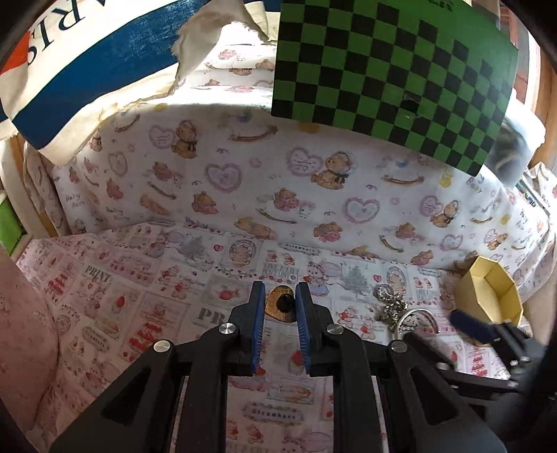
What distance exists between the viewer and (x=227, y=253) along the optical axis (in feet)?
0.710

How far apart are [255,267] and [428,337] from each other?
0.651ft

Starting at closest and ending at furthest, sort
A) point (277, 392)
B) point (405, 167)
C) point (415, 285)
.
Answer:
1. point (277, 392)
2. point (405, 167)
3. point (415, 285)

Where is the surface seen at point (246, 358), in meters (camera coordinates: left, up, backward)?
(0.011, -0.045, -0.067)

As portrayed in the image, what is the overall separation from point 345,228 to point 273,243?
78 millimetres

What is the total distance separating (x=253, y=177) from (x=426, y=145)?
0.469 feet

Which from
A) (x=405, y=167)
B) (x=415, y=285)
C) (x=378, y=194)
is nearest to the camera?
(x=405, y=167)

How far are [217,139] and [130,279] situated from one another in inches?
6.47

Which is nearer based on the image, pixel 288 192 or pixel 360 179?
pixel 360 179

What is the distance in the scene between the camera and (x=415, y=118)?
0.102m

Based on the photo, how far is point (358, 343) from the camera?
66mm

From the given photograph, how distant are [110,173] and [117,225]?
0.282 ft

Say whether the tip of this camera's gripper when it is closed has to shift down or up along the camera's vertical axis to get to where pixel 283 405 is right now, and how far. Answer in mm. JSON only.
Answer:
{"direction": "down", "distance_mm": 92}

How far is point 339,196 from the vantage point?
0.184 m

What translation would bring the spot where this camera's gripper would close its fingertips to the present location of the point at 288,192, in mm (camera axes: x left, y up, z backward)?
(-11, 71, -58)

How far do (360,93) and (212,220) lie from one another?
190 mm

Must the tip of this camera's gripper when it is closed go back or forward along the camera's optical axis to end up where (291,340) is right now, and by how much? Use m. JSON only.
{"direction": "forward", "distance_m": 0.027}

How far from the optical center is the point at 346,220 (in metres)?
0.202

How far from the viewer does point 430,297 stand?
19.5cm

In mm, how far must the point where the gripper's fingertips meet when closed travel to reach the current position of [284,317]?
20

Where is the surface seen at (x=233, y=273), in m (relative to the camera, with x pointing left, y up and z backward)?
(0.042, -0.039, -0.200)

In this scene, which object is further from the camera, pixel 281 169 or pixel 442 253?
pixel 442 253

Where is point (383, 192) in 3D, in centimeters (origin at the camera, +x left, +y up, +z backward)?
(-9.5, 3.6, -17.2)

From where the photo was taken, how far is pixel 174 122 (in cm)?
15.3

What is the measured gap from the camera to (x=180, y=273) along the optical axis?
0.628ft

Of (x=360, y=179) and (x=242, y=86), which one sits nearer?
(x=360, y=179)

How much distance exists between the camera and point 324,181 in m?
0.175
